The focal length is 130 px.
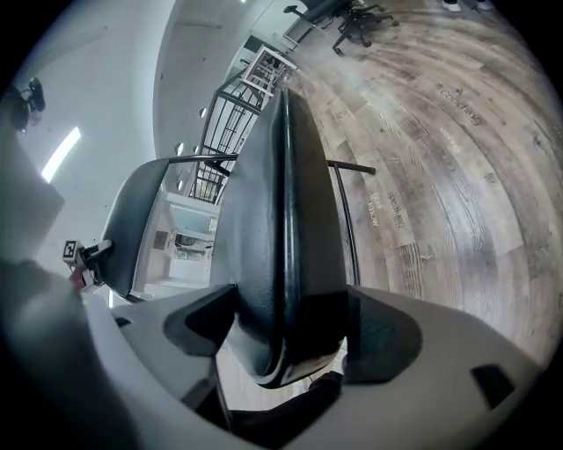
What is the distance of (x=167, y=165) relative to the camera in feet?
1.152
